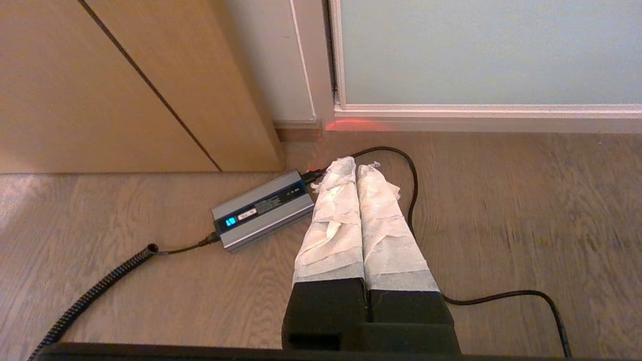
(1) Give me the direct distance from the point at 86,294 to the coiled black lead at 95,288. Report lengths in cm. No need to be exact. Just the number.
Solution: 2
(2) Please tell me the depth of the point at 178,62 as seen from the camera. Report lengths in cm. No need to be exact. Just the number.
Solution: 48
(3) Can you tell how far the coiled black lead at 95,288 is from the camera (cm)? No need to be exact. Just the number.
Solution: 72
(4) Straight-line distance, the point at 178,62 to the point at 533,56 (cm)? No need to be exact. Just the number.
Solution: 64
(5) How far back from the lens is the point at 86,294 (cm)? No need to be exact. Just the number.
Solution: 71
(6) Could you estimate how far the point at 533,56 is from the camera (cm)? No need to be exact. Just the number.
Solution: 61
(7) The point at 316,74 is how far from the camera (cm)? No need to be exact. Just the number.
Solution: 67
